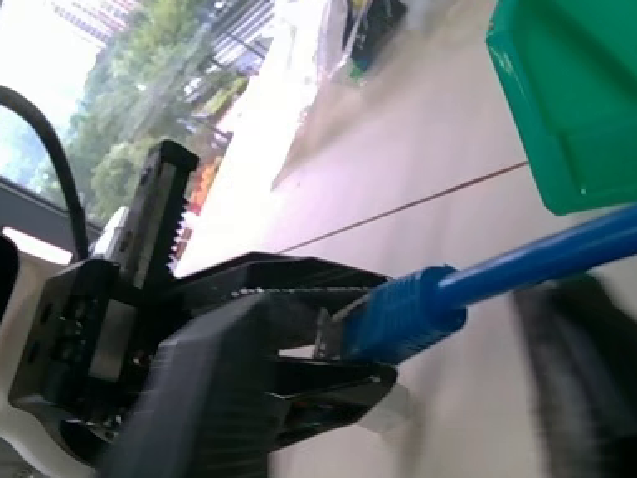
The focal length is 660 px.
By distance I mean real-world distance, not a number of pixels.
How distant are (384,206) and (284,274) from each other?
0.748 feet

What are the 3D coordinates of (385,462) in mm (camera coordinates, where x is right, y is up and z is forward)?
(27, -89, 255)

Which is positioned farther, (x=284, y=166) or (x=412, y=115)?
(x=284, y=166)

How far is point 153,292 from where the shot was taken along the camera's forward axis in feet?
0.57

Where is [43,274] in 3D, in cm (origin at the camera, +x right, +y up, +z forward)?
(-7.2, -1.0, 17.4)

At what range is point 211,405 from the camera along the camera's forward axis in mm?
73

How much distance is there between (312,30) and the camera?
53.5cm

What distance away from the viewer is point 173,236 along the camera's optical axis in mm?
184

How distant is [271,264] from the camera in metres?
0.16

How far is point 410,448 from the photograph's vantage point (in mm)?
248

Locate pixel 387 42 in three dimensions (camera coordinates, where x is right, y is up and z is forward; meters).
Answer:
(0.055, 0.156, 0.525)

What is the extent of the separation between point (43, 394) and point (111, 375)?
1.6 cm

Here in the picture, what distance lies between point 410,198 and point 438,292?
263 mm

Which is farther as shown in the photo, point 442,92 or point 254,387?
point 442,92

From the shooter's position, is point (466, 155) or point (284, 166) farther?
point (284, 166)

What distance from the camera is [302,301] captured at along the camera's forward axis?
0.449 feet

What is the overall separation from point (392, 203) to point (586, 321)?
30.1 centimetres

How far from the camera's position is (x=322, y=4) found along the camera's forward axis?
0.52 m

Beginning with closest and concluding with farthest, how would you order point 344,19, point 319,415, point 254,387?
1. point 254,387
2. point 319,415
3. point 344,19

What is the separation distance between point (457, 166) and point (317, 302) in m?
0.22

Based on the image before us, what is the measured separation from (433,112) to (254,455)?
34.9cm

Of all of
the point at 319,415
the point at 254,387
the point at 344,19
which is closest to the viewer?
the point at 254,387

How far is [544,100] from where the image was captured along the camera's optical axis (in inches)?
6.86
